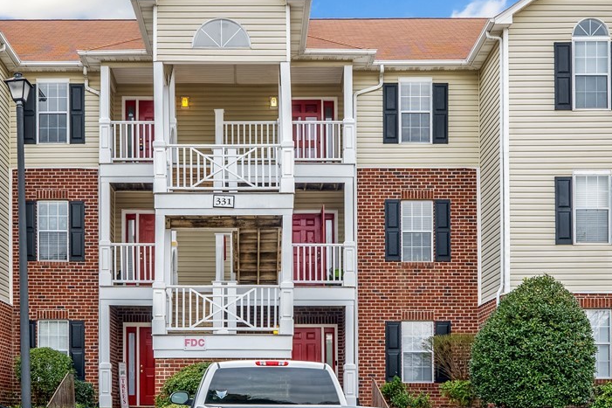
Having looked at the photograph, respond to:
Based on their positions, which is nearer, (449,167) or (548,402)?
(548,402)

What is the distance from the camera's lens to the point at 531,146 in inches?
916

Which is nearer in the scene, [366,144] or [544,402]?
[544,402]

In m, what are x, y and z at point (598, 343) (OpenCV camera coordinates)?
(6.22, 2.97, 22.99)

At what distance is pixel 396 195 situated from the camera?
25.4 metres

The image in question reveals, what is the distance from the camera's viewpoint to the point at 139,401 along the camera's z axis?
2552 centimetres

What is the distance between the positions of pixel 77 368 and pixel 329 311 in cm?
598

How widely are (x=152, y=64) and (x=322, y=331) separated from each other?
744 centimetres

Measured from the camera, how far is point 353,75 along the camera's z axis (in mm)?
25390

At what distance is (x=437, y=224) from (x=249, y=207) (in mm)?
5138

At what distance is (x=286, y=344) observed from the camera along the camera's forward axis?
868 inches

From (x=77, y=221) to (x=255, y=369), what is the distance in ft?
43.2

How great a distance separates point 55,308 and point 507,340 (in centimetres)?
1052

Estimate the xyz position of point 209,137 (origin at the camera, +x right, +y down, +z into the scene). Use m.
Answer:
(-2.30, -1.59, 25.84)

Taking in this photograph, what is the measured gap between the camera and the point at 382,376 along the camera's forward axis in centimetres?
2483

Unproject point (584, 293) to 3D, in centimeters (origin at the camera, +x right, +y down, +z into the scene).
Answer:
(592, 190, 2303)

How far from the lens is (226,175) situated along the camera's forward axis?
23500mm

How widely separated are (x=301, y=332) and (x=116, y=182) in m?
5.79

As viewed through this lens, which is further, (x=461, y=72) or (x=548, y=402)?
(x=461, y=72)

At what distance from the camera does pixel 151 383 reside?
84.1 feet

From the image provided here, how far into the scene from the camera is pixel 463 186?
25.4 metres
